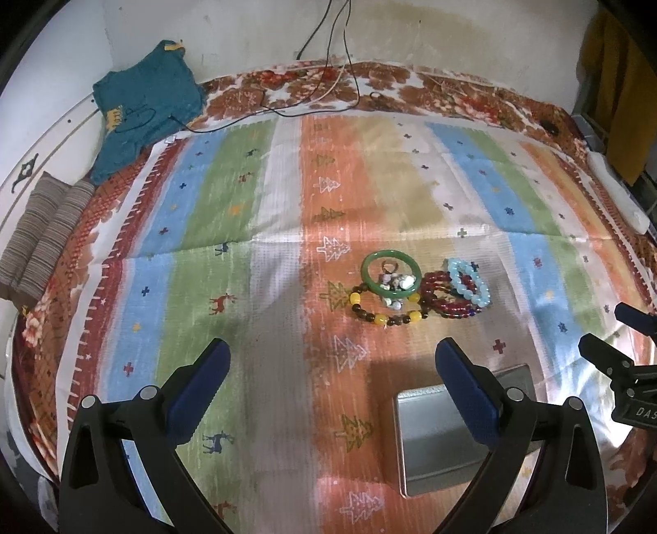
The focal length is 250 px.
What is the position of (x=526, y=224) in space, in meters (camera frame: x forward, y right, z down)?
(0.355, 0.351, -0.084)

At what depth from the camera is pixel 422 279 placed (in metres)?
0.30

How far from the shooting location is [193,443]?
183 mm

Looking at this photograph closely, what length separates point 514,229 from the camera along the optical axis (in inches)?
13.68

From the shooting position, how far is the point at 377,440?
19.9 cm

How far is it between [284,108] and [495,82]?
878mm

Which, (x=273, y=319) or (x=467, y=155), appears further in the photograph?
(x=467, y=155)

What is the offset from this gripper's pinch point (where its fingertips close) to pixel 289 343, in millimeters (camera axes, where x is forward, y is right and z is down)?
(120, -45, 40)

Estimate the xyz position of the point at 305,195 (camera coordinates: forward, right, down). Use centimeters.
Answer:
(37.5, -4.2, -11.6)

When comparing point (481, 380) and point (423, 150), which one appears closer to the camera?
point (481, 380)

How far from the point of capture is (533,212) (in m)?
0.38

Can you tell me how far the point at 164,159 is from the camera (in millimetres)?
455

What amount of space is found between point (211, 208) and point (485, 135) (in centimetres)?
70.3

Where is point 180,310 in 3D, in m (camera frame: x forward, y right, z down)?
(0.268, -0.189, 0.049)

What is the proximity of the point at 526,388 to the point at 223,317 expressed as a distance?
32.6 centimetres

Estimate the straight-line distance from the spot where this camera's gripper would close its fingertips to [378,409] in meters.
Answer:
0.14

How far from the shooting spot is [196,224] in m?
0.34

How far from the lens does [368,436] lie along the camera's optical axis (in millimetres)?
201

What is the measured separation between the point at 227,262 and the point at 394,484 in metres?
0.30

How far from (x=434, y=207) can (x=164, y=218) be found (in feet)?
1.46

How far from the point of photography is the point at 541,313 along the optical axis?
26.7 cm

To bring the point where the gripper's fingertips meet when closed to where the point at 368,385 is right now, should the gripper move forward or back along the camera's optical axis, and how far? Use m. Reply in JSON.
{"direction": "forward", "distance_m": 0.100}

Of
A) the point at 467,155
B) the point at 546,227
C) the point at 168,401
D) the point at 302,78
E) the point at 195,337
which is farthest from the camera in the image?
the point at 302,78

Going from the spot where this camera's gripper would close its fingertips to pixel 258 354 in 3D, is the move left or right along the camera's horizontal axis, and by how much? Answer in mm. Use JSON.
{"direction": "left", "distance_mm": 77}

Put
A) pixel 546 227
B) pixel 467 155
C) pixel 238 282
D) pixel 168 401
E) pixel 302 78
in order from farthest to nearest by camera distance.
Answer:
pixel 302 78
pixel 467 155
pixel 546 227
pixel 238 282
pixel 168 401

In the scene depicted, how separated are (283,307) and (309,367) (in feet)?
0.24

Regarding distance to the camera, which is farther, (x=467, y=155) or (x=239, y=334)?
(x=467, y=155)
